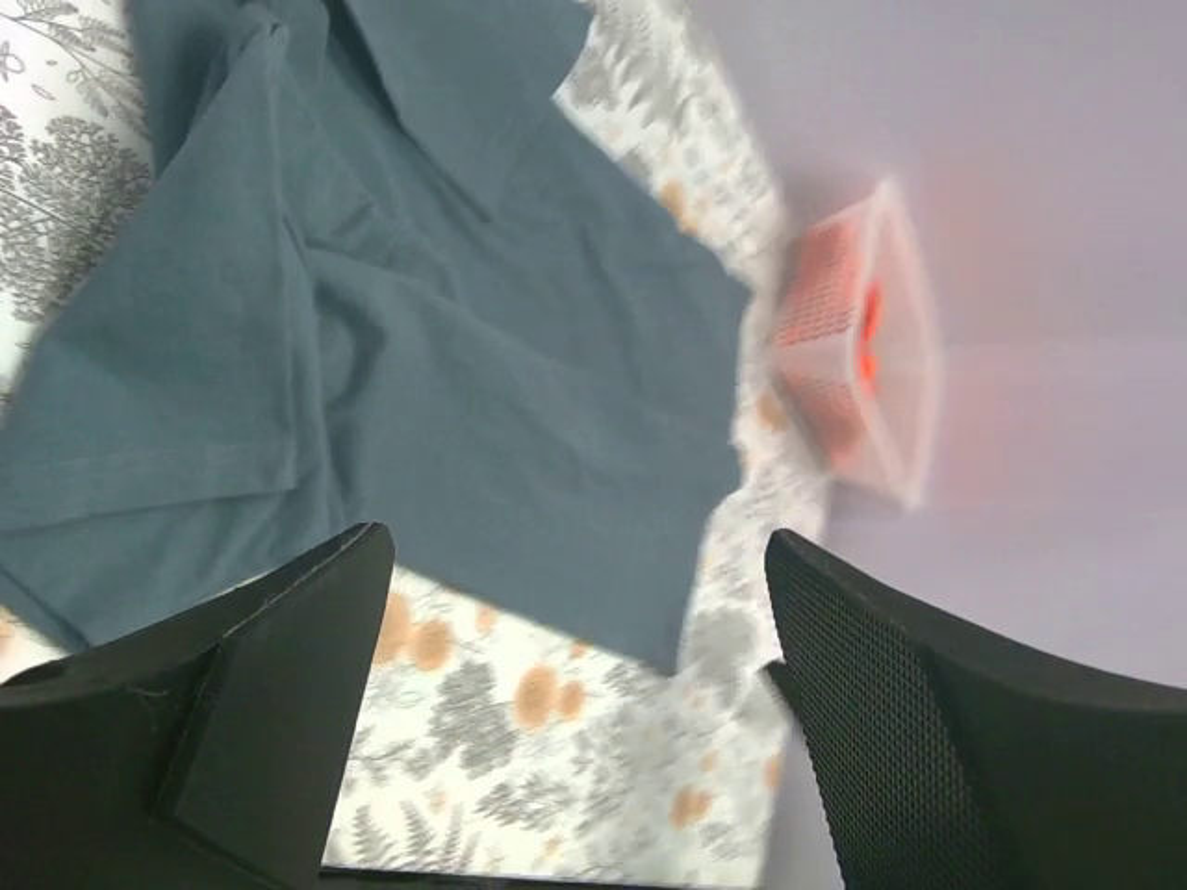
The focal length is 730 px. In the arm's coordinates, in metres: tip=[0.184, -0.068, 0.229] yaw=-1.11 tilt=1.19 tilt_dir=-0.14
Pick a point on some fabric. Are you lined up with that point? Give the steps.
Fabric: at (475, 777)
Spot straight below the gripper: (112, 493)
Offset right in the picture ≈ 0.200 m
Offset up in the picture ≈ -0.181 m
Picture right, in the arm's axes = (cos(yaw), sin(yaw)) = (cos(-1.11), sin(-1.11)) = (0.445, -0.896)
Picture up, in the arm's axes = (-sin(yaw), cos(yaw)) = (0.896, 0.445)
Move = offset right · picture right + offset up · picture up = 0.200 · (0.445, -0.896) + (-0.181) · (0.896, 0.445) = (-0.073, -0.260) m
Goal = tip + move = (0.184, -0.068) + (-0.073, -0.260) = (0.111, -0.328) m
Distance to move = √((-0.073)² + (-0.260)²) = 0.270 m
Lined up (within 0.02 m)? 0.270 ≥ 0.02, so no
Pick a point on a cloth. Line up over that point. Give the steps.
Cloth: at (384, 301)
Spot straight below the gripper: (112, 493)
Offset right in the picture ≈ 0.104 m
Offset up in the picture ≈ 0.087 m
Picture right, in the arm's axes = (cos(yaw), sin(yaw)) = (cos(-1.11), sin(-1.11)) = (0.445, -0.896)
Picture up, in the arm's axes = (-sin(yaw), cos(yaw)) = (0.896, 0.445)
Move = offset right · picture right + offset up · picture up = 0.104 · (0.445, -0.896) + 0.087 · (0.896, 0.445) = (0.124, -0.054) m
Goal = tip + move = (0.184, -0.068) + (0.124, -0.054) = (0.308, -0.122) m
Distance to move = √(0.124² + (-0.054)²) = 0.135 m
Already lined up (within 0.02 m)? 0.135 ≥ 0.02, so no
